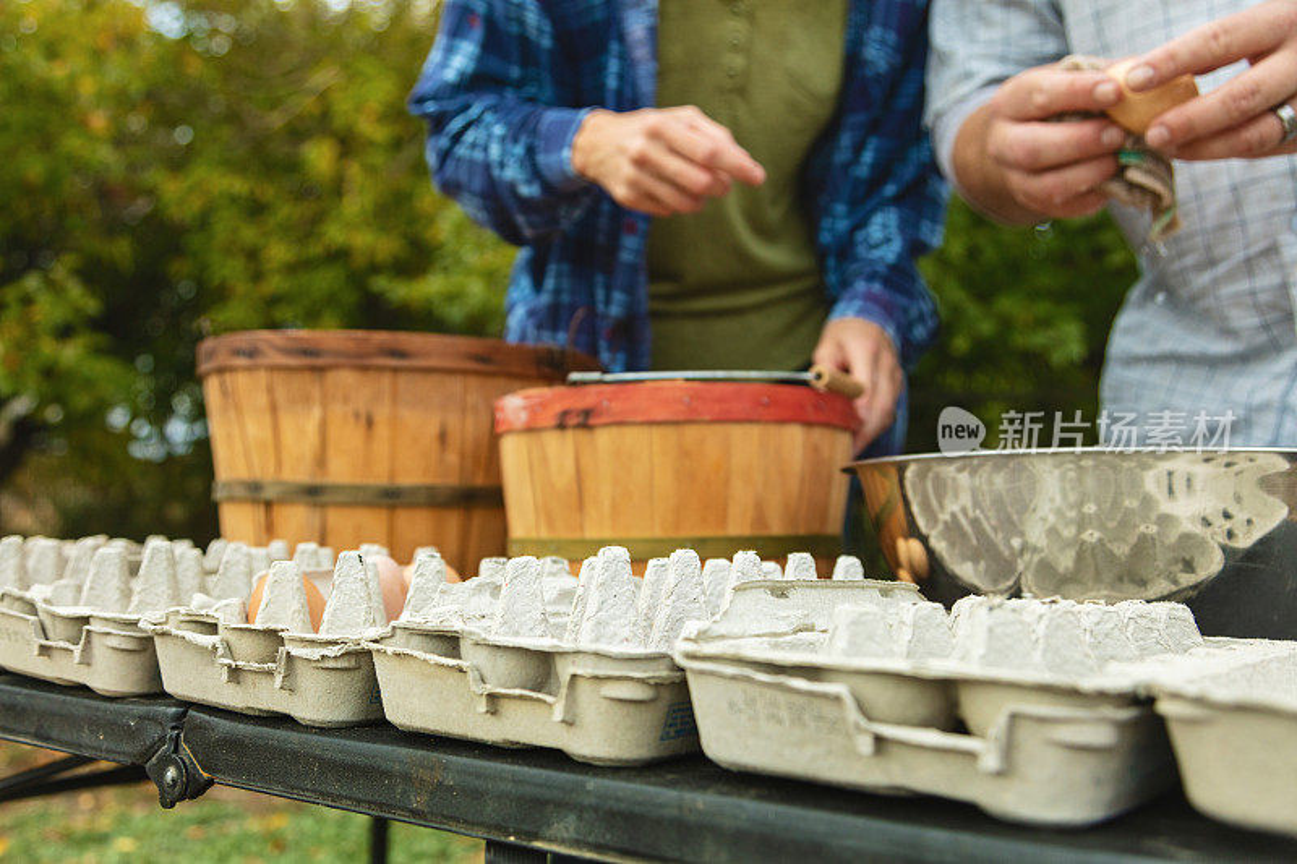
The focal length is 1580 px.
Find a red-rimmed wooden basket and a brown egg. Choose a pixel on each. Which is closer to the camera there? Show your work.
Red-rimmed wooden basket: at (363, 435), depth ≈ 125.5 cm
Brown egg: at (1147, 101), depth ≈ 99.7 cm
Compare the depths: 99.7 < 125.5
Answer: brown egg
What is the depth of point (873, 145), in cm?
134.2
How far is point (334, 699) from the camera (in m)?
0.824
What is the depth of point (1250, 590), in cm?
82.7
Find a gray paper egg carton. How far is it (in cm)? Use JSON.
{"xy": [923, 715], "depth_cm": 69.2}
